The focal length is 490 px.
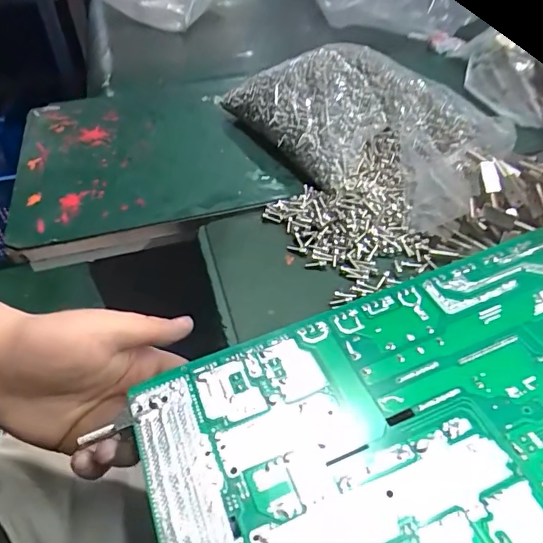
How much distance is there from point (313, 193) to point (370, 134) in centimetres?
8.4

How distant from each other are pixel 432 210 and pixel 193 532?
305 mm

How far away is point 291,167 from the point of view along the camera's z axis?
19.12 inches

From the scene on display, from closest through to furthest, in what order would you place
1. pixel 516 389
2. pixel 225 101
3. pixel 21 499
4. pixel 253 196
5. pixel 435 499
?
pixel 435 499 < pixel 516 389 < pixel 21 499 < pixel 253 196 < pixel 225 101

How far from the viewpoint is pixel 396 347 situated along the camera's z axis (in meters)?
0.291

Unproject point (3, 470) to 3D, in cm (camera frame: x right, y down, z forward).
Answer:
(-21.0, 15.6, 38.2)

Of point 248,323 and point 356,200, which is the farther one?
point 356,200

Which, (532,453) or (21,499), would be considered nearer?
(532,453)

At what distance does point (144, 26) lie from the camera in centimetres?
84.5

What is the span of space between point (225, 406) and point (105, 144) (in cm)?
39.9

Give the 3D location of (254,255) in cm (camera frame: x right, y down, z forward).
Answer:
(-1.5, -1.4, 41.9)

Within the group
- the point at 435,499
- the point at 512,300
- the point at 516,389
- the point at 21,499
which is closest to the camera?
the point at 435,499

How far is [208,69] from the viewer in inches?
27.82

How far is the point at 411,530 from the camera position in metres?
0.223

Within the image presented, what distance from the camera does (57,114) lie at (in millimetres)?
607

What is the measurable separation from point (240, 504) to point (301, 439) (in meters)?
0.045

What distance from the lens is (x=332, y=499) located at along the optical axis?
0.235m

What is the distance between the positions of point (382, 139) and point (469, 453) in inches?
12.40

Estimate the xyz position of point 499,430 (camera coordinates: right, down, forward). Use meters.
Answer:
(0.118, 0.082, 0.251)

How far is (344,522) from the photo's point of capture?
228 millimetres

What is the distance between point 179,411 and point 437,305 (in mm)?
172

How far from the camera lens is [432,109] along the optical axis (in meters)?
0.459

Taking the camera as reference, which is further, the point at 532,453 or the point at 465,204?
the point at 465,204
